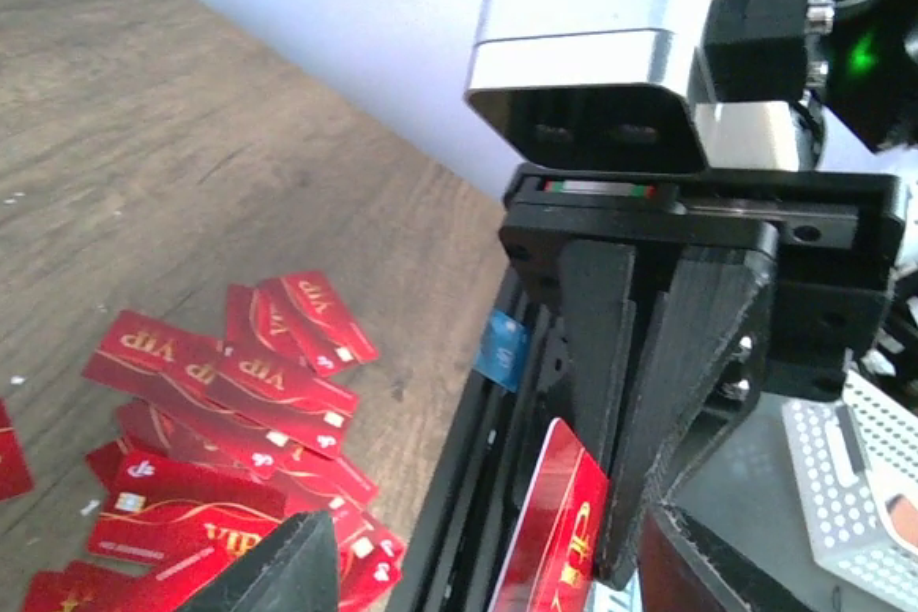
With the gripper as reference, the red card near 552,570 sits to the right.
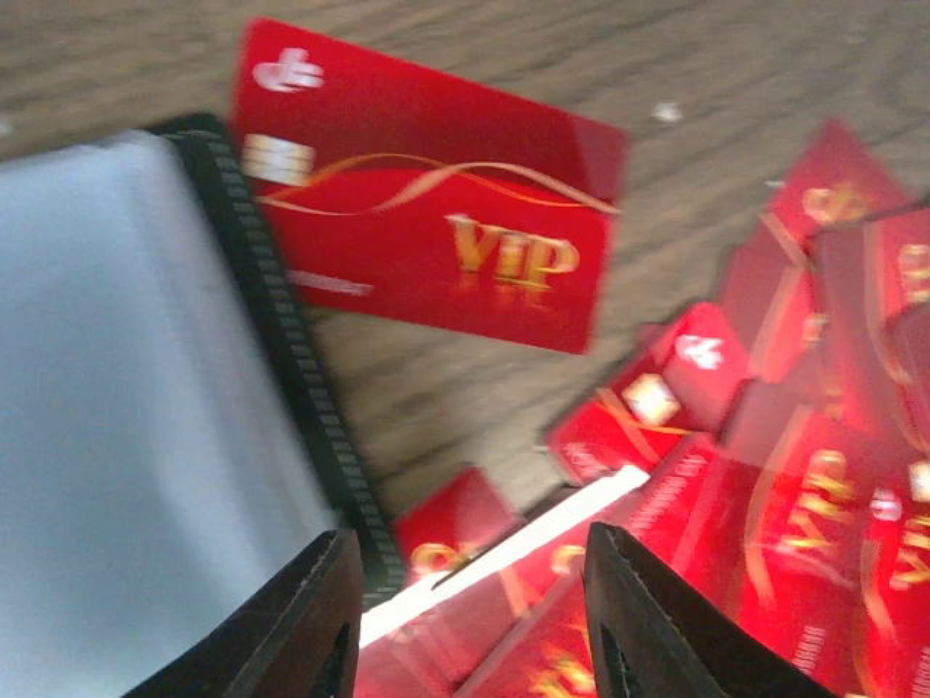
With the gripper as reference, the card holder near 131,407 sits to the left.
